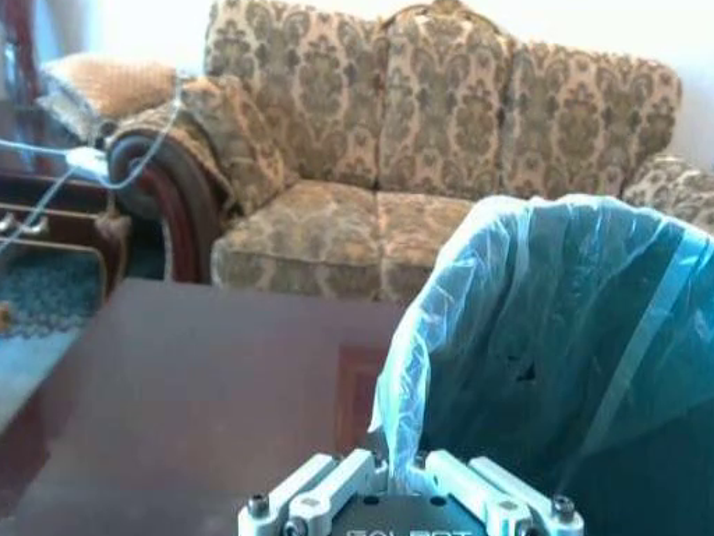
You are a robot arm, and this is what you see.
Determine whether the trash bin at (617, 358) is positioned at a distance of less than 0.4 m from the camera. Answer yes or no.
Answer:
Yes
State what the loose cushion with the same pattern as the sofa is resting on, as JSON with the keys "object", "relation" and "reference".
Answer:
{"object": "patterned cushion", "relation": "on", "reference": "sofa"}
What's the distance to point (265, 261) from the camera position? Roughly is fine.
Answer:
1.4 m
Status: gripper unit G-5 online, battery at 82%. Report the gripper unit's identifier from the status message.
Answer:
Unit G-5
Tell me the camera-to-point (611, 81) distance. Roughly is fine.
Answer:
1.9 m
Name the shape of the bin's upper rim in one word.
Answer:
Curved
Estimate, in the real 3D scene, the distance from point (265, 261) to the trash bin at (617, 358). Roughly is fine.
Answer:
1.3 m
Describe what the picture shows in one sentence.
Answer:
A gripper holds the edge of a bluish plastic liner in an open bin, with a dark brown table and a floral-patterned sofa behind it.
